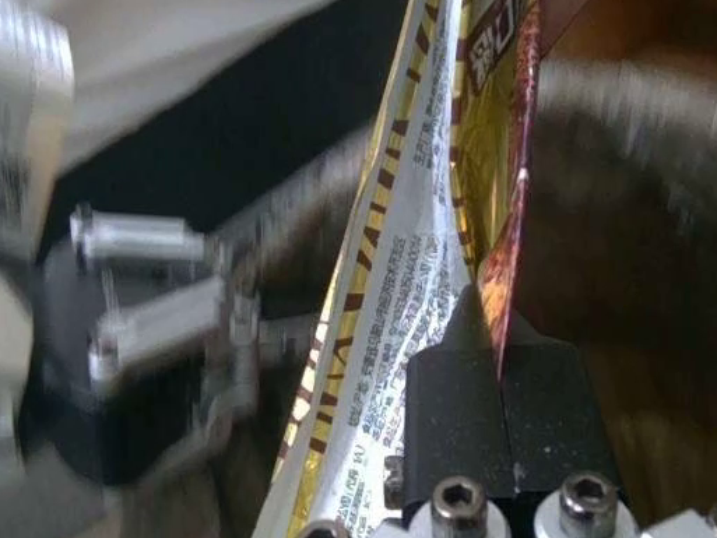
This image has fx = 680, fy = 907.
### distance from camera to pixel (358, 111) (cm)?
75.4

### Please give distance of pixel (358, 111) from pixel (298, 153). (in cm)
7.4

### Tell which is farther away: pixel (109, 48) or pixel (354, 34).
pixel (354, 34)

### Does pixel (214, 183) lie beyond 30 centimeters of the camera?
Yes.

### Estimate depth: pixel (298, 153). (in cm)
74.8

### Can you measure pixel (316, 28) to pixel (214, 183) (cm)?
15.6

